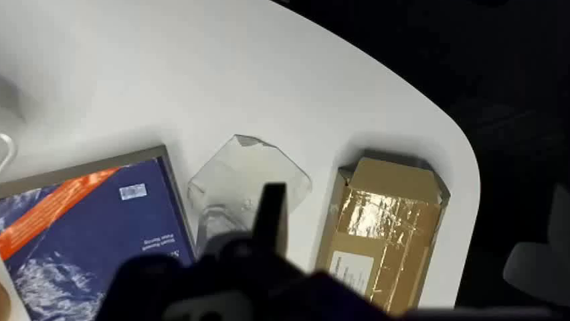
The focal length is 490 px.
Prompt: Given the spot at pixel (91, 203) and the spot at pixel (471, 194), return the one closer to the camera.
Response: The spot at pixel (91, 203) is closer.

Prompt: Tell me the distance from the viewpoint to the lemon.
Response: This image doesn't seem to have a lemon in it.

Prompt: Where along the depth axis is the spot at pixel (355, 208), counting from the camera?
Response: The depth is 59.0 centimetres.

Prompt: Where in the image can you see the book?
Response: (108, 231)

